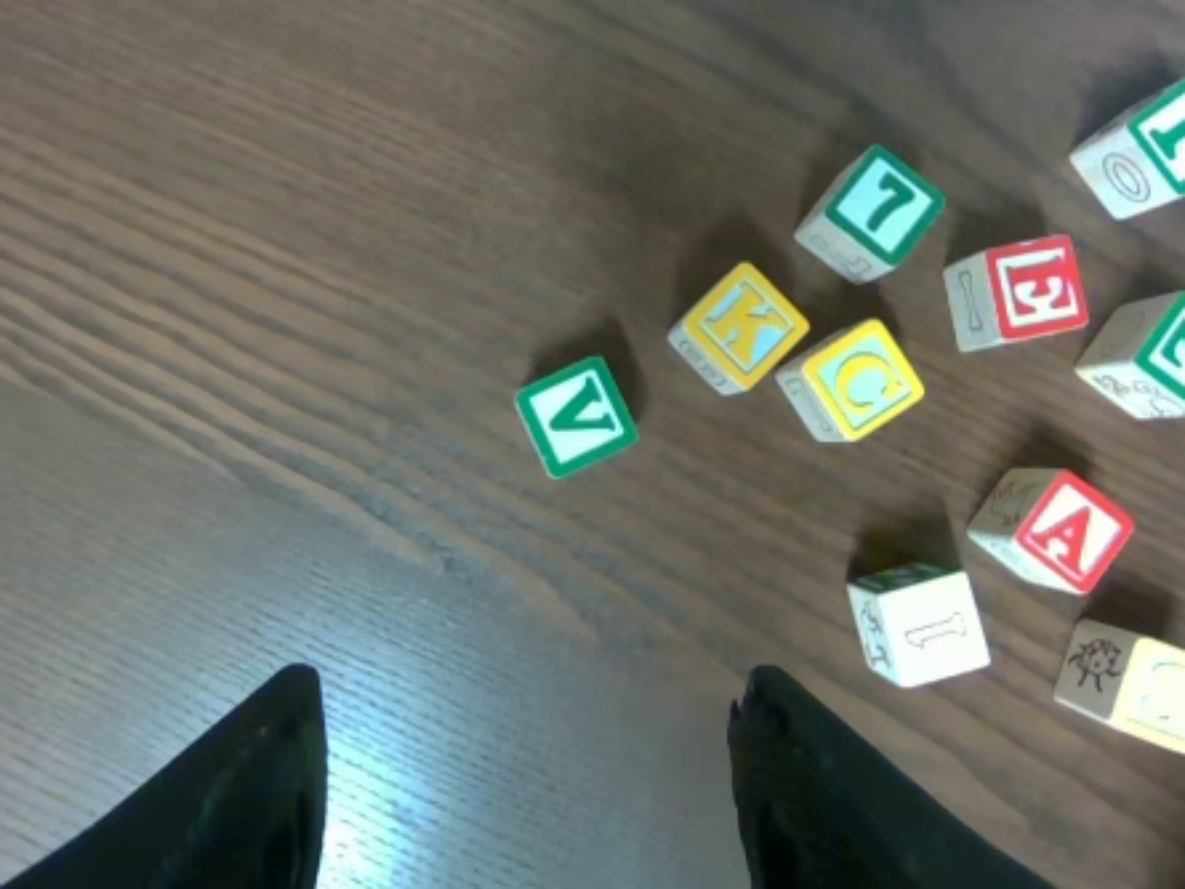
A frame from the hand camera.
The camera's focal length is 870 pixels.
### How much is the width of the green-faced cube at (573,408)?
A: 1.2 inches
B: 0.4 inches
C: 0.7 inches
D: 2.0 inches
A: 1.2 inches

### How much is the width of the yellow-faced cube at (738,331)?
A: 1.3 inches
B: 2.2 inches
A: 1.3 inches

